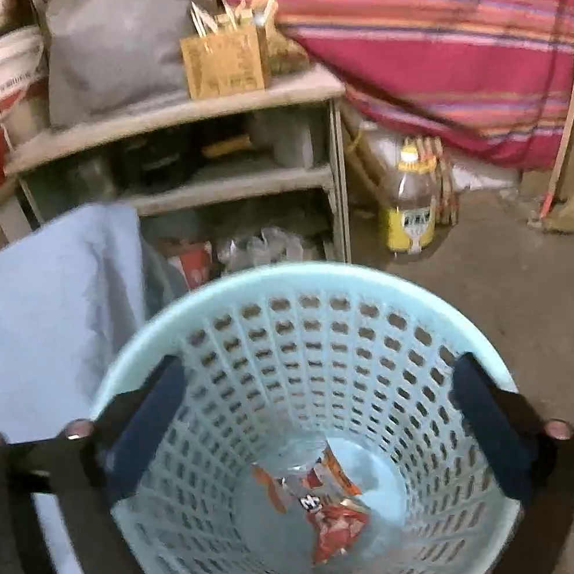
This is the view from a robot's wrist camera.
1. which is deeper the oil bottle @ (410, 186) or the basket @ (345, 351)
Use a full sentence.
Of the oil bottle @ (410, 186) and the basket @ (345, 351), the more distant from the viewpoint is the oil bottle.
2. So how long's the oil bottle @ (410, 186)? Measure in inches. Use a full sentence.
Along its longest axis, the oil bottle @ (410, 186) measures 12.5in.
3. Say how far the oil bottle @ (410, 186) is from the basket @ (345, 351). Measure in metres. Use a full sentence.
The oil bottle @ (410, 186) and the basket @ (345, 351) sit about 0.731m from each other.
